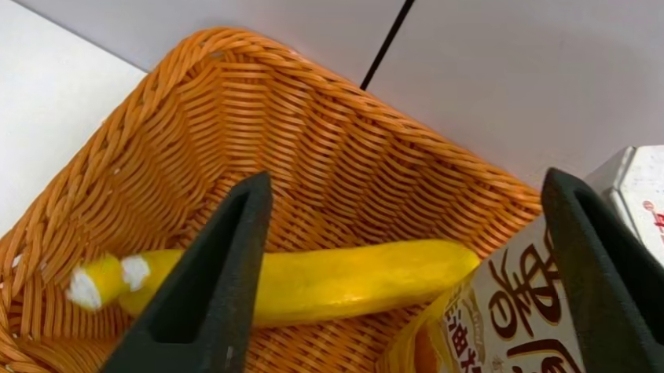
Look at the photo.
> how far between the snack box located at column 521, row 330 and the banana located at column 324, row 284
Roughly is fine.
About 6 in.
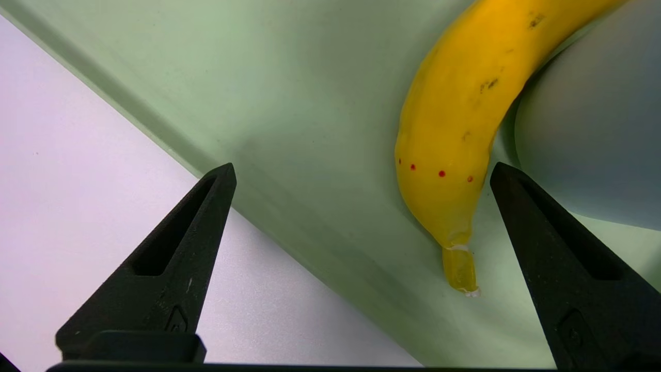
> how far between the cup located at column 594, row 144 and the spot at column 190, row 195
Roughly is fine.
About 4 in.
